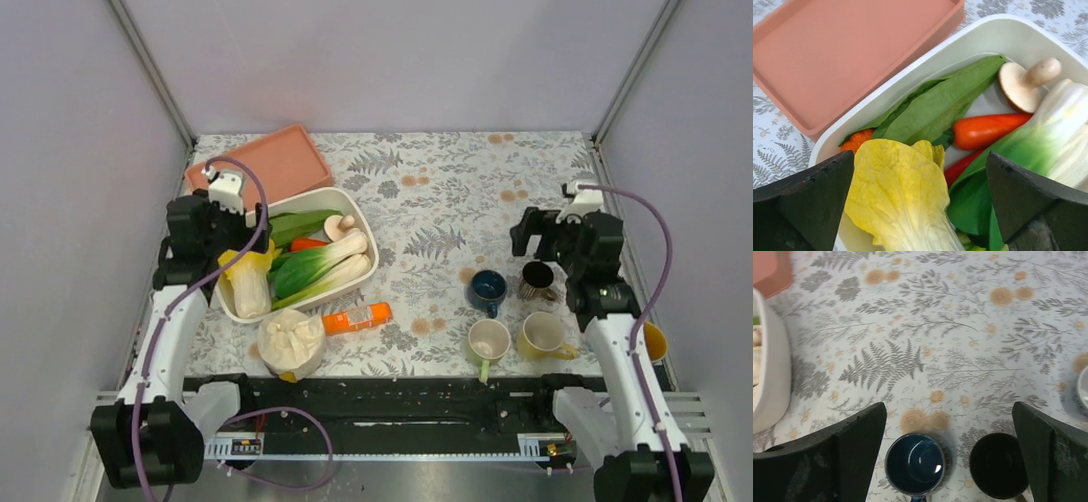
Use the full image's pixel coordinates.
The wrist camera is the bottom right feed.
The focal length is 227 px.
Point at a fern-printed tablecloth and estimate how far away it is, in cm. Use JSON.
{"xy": [961, 329], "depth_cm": 39.4}
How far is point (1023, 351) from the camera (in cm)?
36.3
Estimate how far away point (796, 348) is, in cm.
44.1
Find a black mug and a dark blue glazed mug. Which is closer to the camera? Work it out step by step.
Black mug: pixel (998, 464), depth ≈ 25.0 cm
Dark blue glazed mug: pixel (914, 463), depth ≈ 33.2 cm
Compare the depths: 25.0 < 33.2
Closer: black mug
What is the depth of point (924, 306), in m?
0.422
